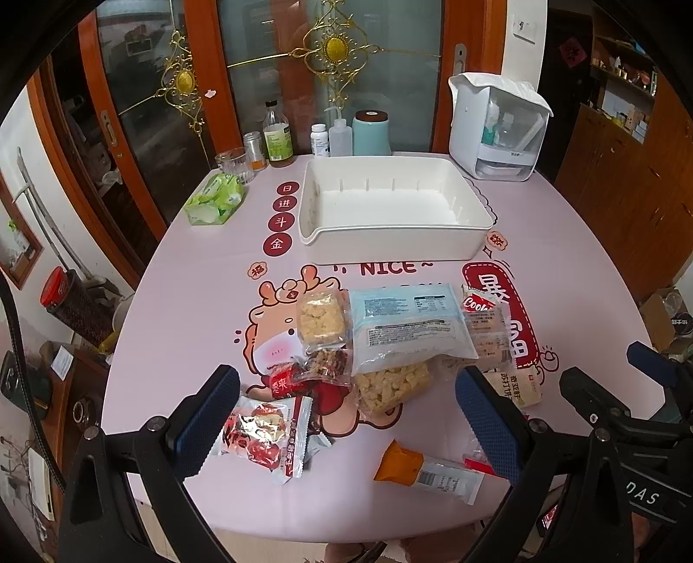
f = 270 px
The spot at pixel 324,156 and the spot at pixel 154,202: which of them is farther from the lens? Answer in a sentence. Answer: Of the spot at pixel 324,156 and the spot at pixel 154,202, the one with the larger depth is the spot at pixel 154,202.
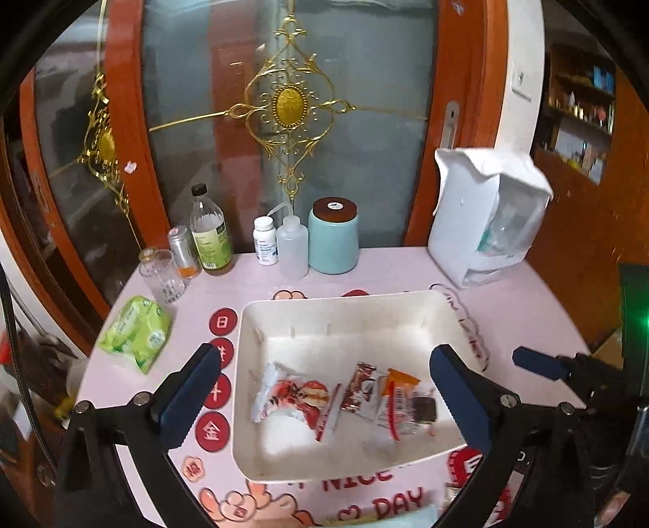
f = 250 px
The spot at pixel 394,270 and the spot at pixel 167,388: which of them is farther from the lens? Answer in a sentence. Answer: Of the spot at pixel 394,270 and the spot at pixel 167,388, the one with the larger depth is the spot at pixel 394,270.
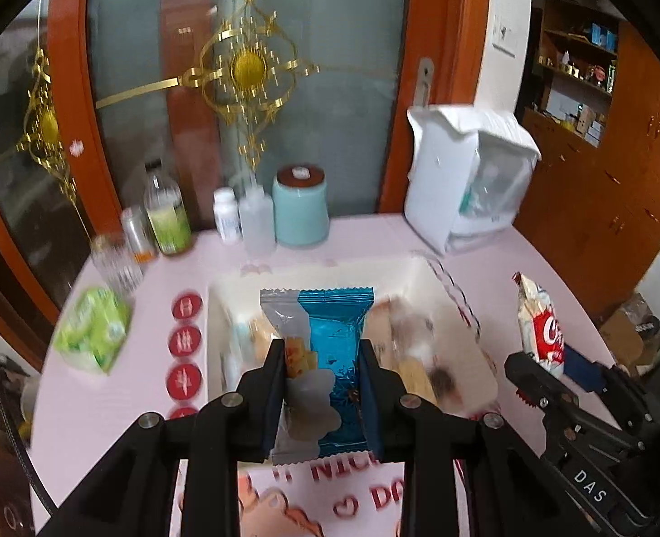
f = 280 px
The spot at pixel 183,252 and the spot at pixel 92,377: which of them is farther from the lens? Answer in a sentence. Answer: Of the spot at pixel 183,252 and the spot at pixel 92,377, the one with the larger depth is the spot at pixel 183,252.
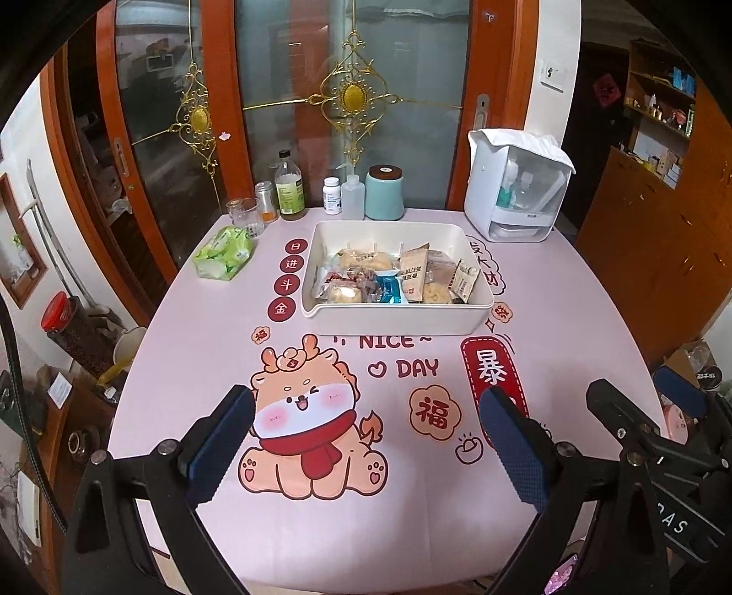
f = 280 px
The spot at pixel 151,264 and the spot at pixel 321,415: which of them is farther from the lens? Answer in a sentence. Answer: Of the spot at pixel 151,264 and the spot at pixel 321,415, the one with the larger depth is the spot at pixel 151,264.
